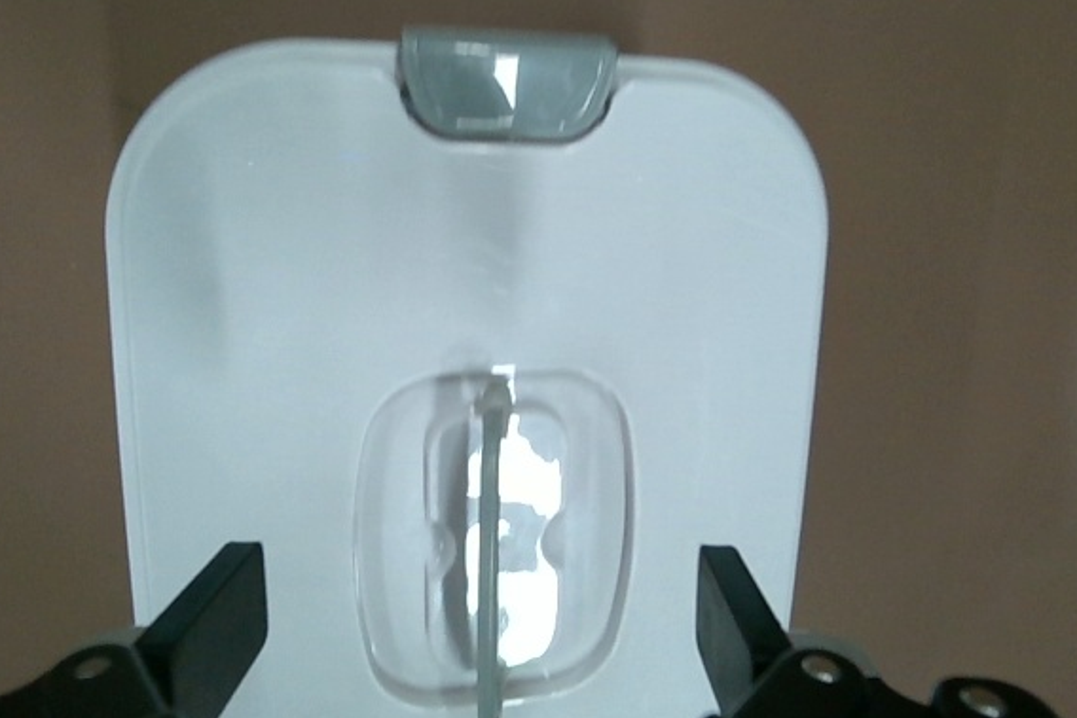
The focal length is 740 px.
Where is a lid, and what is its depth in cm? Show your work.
Pixel: (427, 315)
Opposite edges: (118, 393), (810, 393)
Apparent span = 810 − 118 = 692 px
True span ≈ 23.1 cm
Distance = focal length × true span / apparent span = 740 × 23.1 / 692 = 24.7 cm
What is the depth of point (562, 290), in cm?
24.0
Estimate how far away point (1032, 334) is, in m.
0.468
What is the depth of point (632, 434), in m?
0.257
